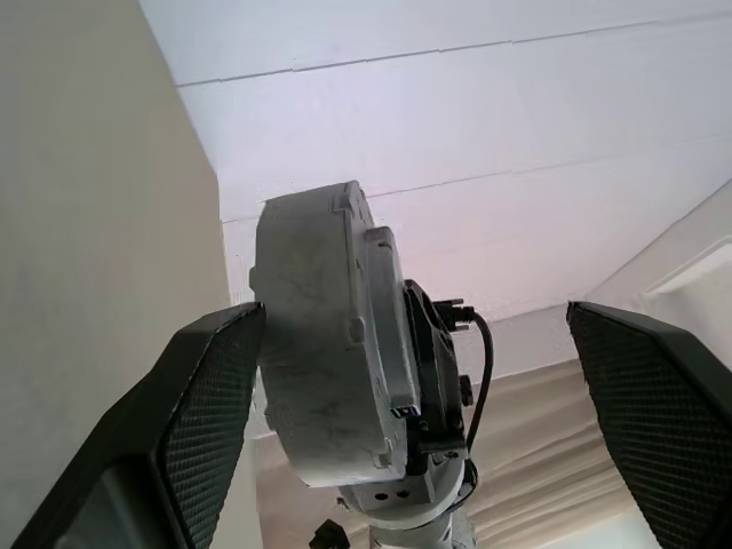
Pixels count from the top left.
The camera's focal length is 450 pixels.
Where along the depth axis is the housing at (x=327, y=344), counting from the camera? It's about 0.105 meters away.
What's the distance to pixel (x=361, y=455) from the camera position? Close to 0.111 meters.
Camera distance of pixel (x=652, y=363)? It's roughly 0.073 meters from the lens.
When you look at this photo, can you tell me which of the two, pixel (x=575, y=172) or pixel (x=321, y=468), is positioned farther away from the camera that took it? Pixel (x=575, y=172) lies farther out.
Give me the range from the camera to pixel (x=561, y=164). 0.797 meters.
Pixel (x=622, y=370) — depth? About 0.083 meters.
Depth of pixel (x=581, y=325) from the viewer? Around 0.101 meters.
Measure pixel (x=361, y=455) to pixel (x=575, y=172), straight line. It comes to 0.841 meters.
